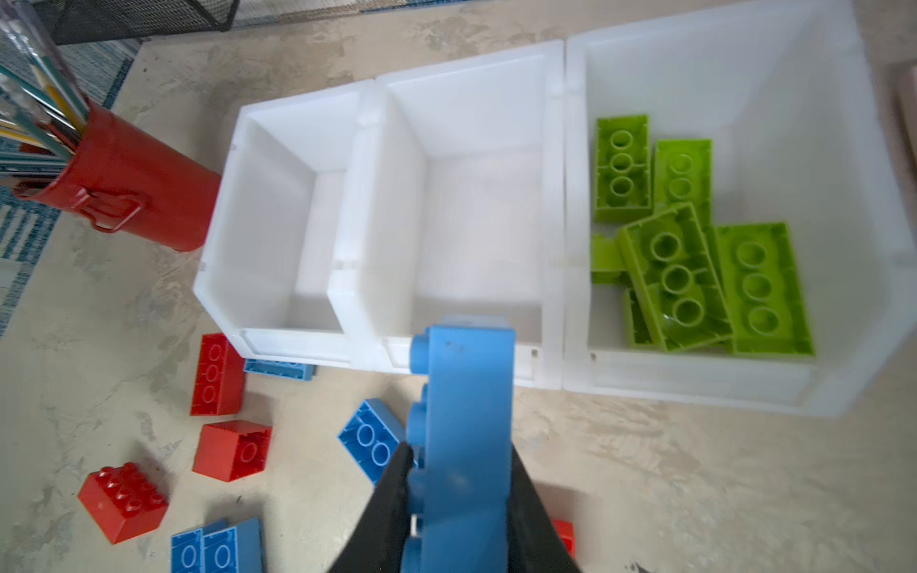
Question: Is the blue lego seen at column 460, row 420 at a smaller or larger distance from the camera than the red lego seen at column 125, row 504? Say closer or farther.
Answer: closer

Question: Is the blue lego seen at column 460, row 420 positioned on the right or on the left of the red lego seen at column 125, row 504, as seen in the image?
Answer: right

